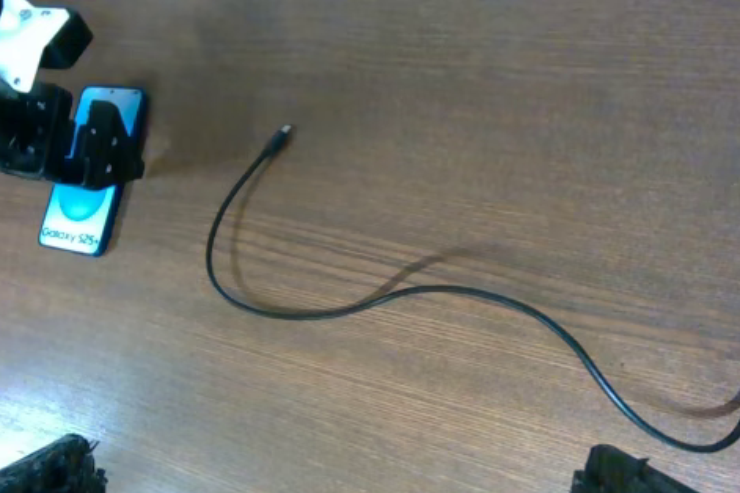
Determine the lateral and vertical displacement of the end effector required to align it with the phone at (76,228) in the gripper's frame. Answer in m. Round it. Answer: 0.24 metres to the left / 0.08 metres down.
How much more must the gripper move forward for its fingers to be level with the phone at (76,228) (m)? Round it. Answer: 0.36 metres.
